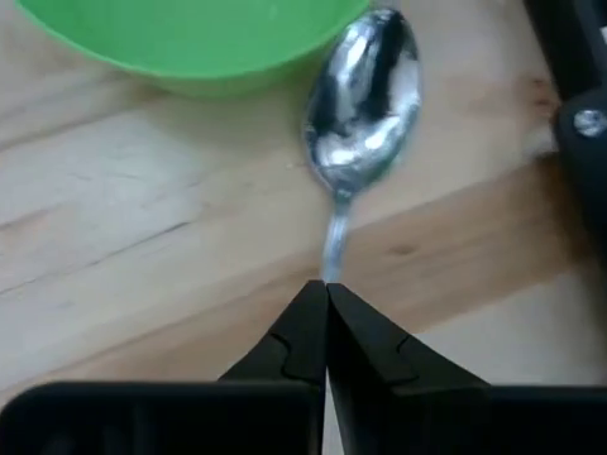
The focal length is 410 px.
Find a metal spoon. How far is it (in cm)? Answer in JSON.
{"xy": [366, 96], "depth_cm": 13.5}
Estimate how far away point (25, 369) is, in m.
0.138
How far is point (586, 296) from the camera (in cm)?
15.8
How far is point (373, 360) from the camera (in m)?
0.065
